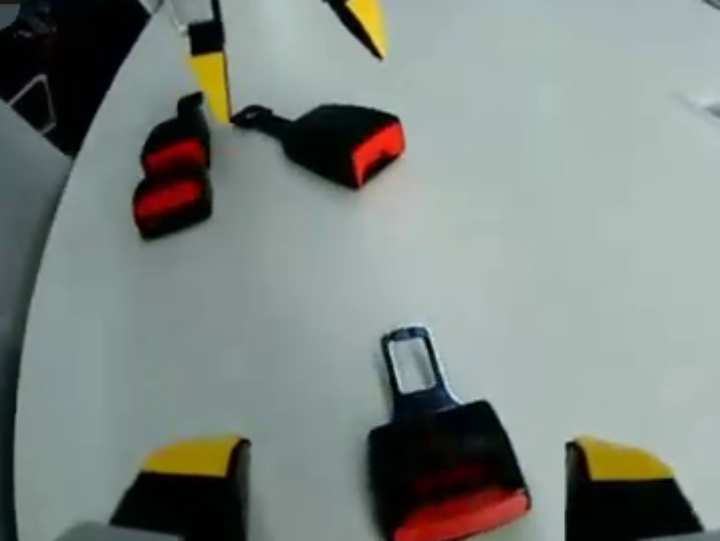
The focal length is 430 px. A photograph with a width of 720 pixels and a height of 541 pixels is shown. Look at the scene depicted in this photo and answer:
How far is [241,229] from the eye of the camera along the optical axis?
254 mm

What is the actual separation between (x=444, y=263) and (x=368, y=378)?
0.241 ft

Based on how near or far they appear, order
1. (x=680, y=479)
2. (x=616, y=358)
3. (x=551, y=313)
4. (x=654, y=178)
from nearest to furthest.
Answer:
(x=680, y=479) < (x=616, y=358) < (x=551, y=313) < (x=654, y=178)

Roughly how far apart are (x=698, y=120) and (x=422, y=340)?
0.34m

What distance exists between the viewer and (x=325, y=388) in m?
0.18

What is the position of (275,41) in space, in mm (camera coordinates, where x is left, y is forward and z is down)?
(107, 465, -279)

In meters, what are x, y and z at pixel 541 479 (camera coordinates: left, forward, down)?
(-0.070, 0.143, 0.083)

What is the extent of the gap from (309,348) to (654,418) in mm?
162

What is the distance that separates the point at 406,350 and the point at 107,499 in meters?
0.16

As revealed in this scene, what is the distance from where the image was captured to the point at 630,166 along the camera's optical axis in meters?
0.25

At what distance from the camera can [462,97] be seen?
1.060ft

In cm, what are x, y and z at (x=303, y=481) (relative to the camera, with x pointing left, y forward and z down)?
(2.4, 15.7, 8.5)

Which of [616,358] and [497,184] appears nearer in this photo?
[616,358]

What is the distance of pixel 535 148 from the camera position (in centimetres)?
27.0

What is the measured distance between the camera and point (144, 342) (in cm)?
20.9

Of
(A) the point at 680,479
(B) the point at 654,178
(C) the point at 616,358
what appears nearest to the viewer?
(A) the point at 680,479

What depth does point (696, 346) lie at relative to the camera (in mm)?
163

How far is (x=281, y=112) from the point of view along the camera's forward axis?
340 millimetres

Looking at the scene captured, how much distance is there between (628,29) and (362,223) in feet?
1.66

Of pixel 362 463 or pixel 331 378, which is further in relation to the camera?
pixel 331 378

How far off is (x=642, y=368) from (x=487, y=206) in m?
0.13

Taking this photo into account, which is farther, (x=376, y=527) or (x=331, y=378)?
(x=331, y=378)

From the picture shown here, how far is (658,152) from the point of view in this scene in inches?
10.17
